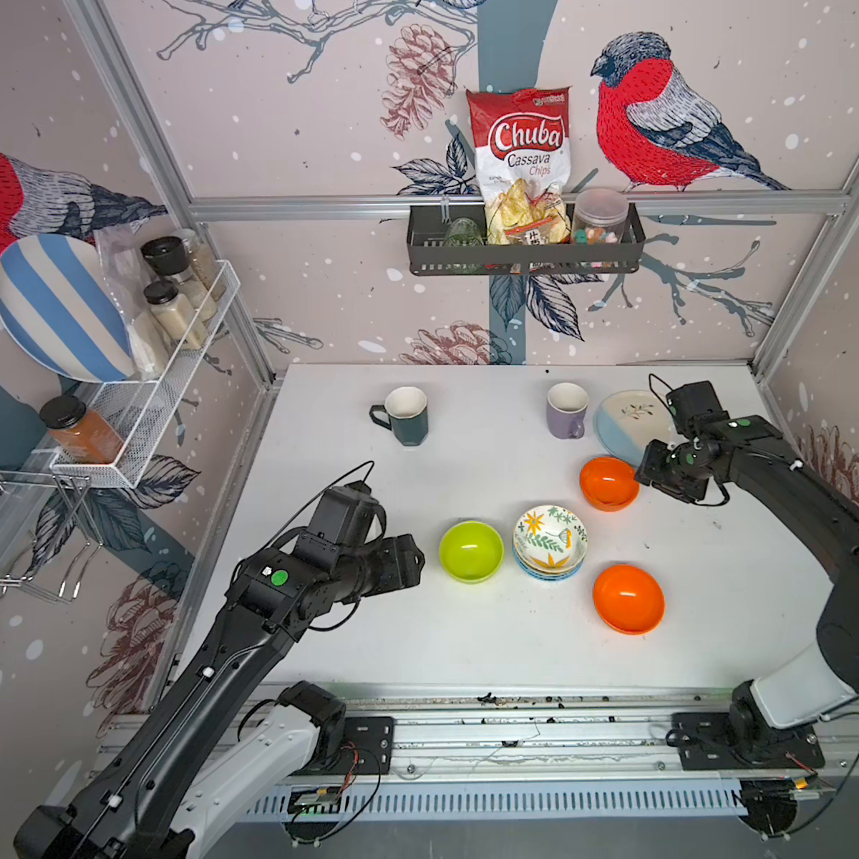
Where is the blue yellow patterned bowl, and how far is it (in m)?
(544, 576), 0.845 m
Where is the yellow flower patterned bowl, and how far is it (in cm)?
(548, 539), 90.3 cm
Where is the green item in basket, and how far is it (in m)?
(462, 233), 0.945 m
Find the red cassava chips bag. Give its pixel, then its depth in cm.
(520, 134), 80.3 cm
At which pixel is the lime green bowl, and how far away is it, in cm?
(472, 550), 91.2 cm
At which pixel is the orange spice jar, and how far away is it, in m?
(79, 434), 0.621 m
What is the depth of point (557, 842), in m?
0.688
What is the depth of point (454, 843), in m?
0.678
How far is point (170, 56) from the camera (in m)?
0.783
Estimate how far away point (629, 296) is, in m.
1.173
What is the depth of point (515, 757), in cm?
73.7
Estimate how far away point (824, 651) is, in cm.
49.8
